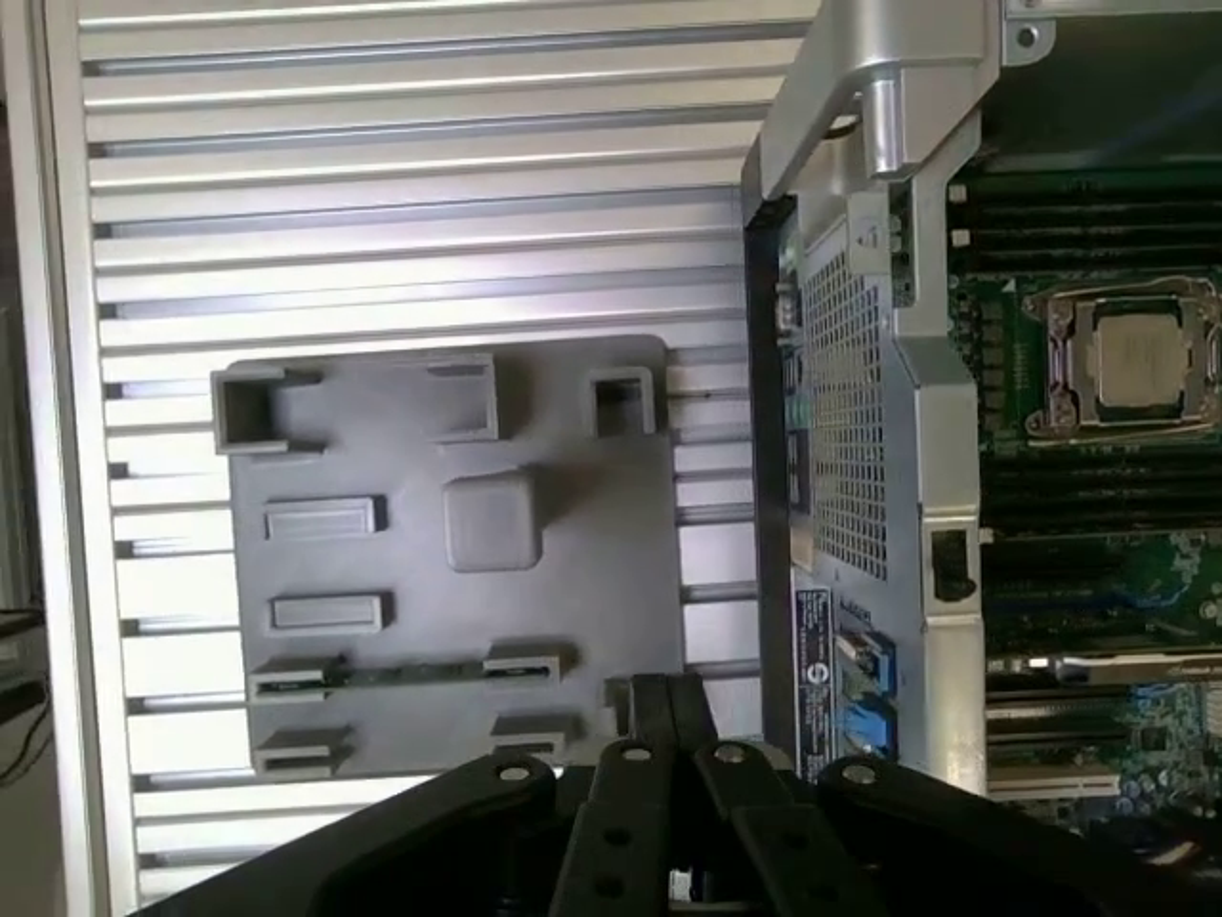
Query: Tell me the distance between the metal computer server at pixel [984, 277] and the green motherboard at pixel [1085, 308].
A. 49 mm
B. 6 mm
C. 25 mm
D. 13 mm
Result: A. 49 mm
